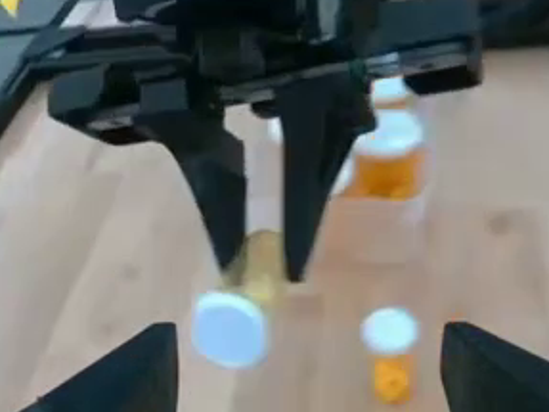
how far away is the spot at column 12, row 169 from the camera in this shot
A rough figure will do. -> 57 cm
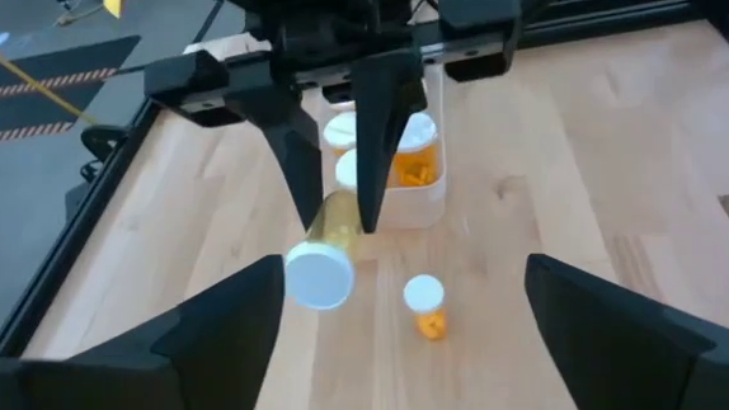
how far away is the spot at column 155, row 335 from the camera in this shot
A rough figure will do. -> 7 cm
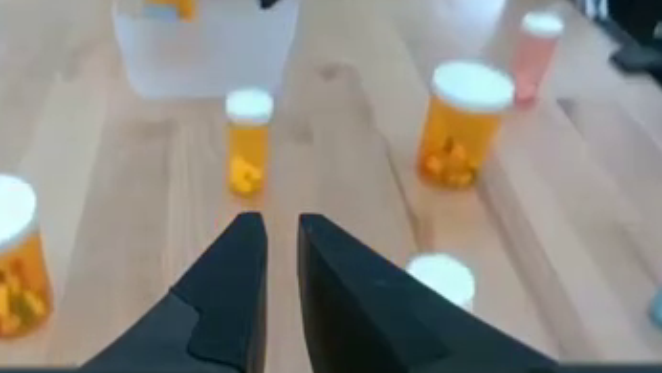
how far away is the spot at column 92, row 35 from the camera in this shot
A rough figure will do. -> 49 cm
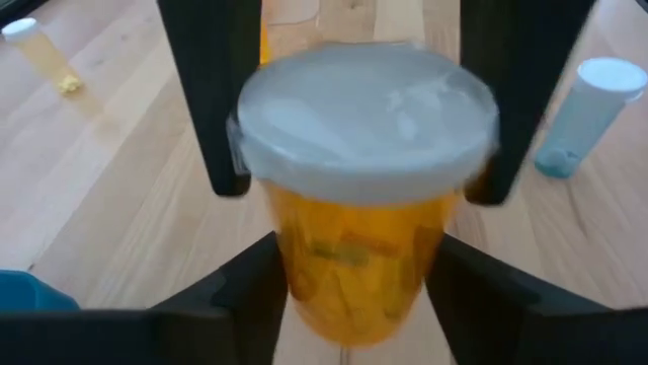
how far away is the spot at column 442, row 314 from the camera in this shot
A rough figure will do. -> 9 cm
